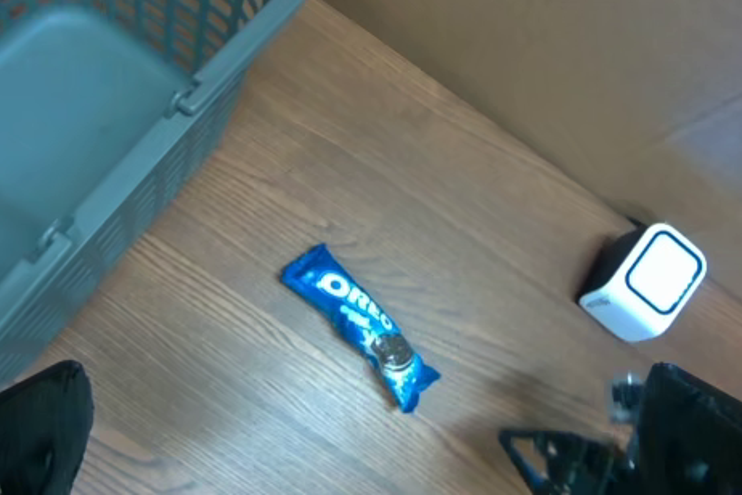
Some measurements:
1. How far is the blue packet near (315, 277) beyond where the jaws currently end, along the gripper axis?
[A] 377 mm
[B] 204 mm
[A]
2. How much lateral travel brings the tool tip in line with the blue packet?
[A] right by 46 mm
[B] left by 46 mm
[B]
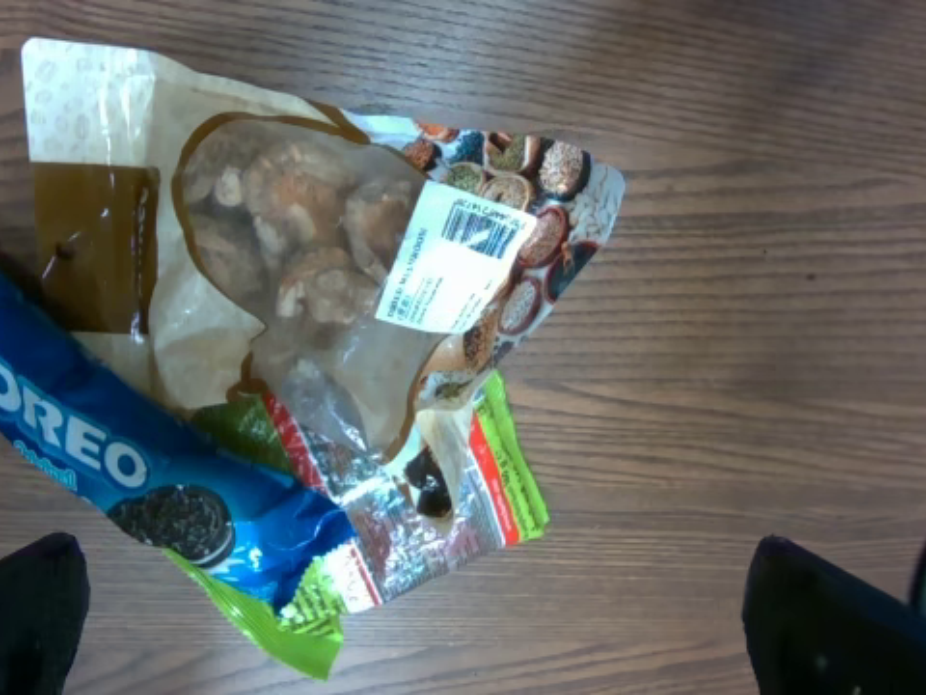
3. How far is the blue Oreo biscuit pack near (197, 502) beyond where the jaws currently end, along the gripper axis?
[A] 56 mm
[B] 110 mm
[B]
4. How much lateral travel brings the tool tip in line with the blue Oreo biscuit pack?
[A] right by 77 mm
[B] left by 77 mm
[B]
